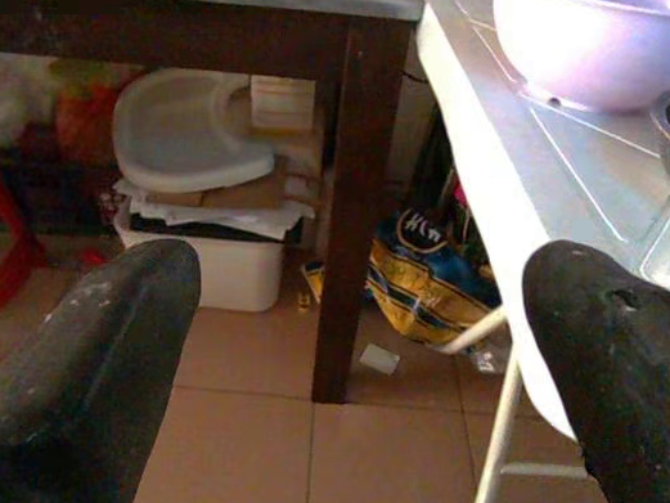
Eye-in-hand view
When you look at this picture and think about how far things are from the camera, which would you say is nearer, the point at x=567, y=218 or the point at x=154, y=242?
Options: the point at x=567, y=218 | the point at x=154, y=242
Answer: the point at x=154, y=242
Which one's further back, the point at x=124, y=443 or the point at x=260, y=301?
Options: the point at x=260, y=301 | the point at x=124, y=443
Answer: the point at x=260, y=301
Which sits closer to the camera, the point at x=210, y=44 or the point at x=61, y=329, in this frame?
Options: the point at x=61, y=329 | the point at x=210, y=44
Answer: the point at x=61, y=329
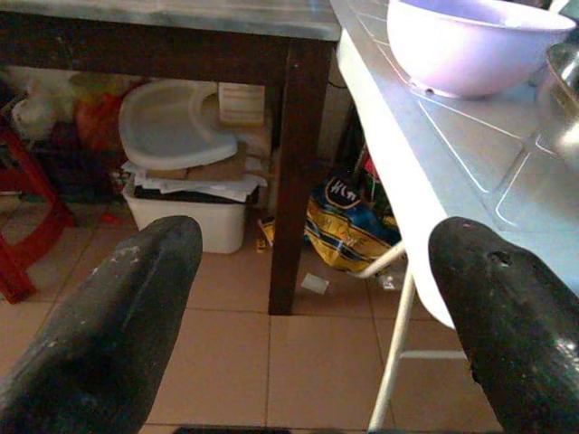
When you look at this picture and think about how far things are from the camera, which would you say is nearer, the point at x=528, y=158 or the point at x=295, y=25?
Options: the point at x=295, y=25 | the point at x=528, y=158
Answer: the point at x=528, y=158
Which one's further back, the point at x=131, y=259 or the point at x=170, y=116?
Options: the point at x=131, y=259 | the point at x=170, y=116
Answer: the point at x=170, y=116
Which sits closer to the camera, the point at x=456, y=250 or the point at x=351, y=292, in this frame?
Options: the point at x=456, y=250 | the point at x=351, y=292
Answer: the point at x=456, y=250
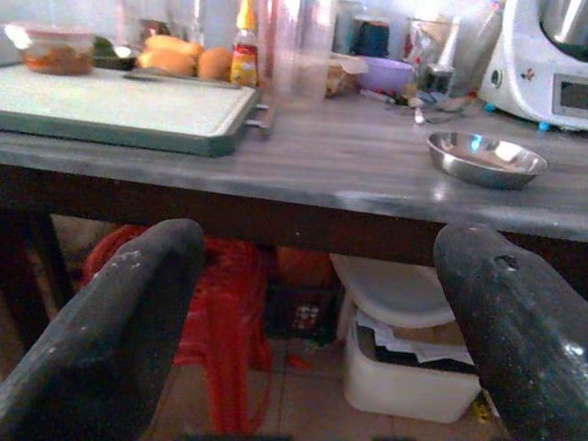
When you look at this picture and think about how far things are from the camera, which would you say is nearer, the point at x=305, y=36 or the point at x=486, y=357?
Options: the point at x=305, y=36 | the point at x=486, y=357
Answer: the point at x=486, y=357
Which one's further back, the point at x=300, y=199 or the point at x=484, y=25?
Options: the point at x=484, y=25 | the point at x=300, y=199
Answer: the point at x=484, y=25
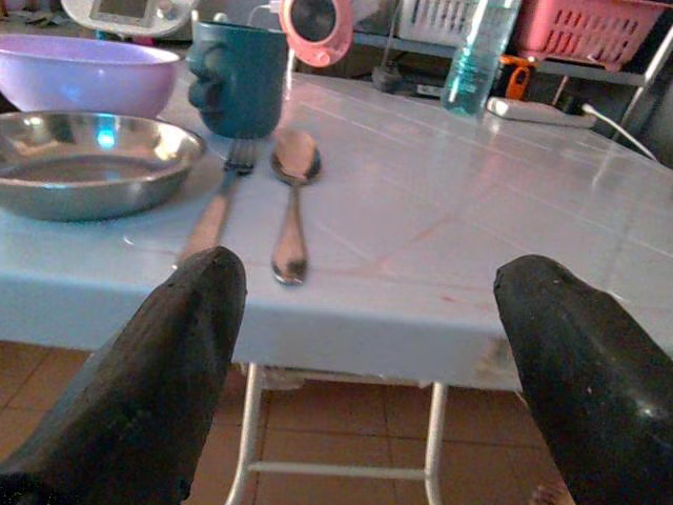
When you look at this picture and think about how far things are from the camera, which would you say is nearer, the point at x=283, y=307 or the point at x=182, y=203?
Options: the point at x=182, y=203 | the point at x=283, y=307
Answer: the point at x=283, y=307
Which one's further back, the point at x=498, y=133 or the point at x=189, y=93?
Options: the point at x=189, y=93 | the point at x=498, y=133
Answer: the point at x=498, y=133
